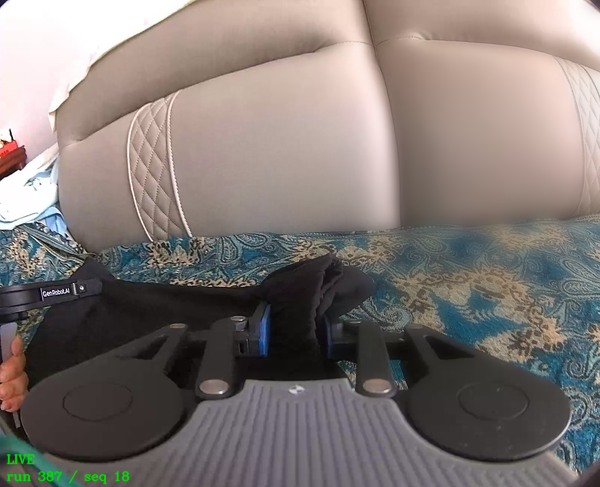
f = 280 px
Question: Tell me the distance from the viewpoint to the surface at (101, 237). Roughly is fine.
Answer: About 0.42 meters.

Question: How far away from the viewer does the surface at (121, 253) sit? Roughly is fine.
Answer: About 0.39 meters.

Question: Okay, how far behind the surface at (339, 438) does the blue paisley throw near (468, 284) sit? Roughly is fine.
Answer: About 0.15 meters.

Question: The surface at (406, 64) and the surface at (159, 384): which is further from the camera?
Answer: The surface at (406, 64).

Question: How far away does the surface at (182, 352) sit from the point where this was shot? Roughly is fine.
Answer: About 0.08 meters.

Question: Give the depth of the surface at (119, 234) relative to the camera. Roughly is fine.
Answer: About 0.40 meters.

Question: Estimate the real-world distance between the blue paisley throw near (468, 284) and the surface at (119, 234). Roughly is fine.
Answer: About 0.48 meters.

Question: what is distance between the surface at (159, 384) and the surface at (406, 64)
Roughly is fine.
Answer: About 0.38 meters.

